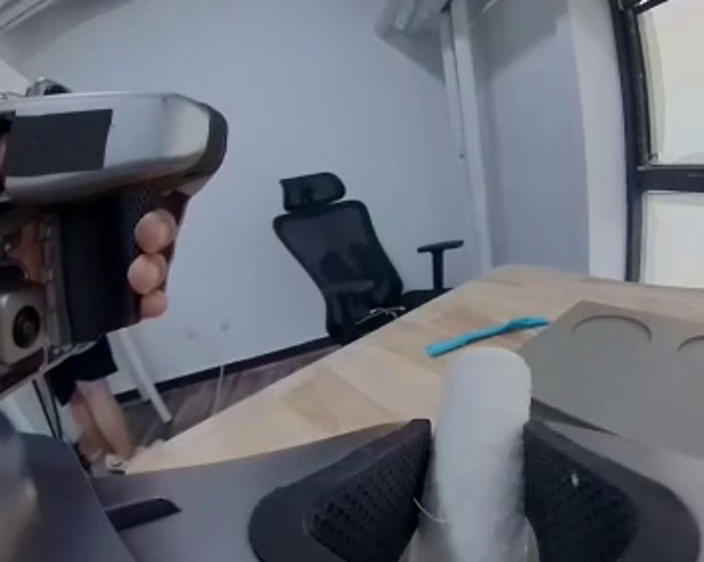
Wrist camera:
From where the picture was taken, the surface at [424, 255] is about 199 cm away.
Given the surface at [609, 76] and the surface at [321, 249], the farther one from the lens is the surface at [321, 249].
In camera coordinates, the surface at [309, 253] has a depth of 142 cm.
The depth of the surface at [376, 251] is 159 cm.
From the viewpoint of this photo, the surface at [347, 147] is 182 cm away.
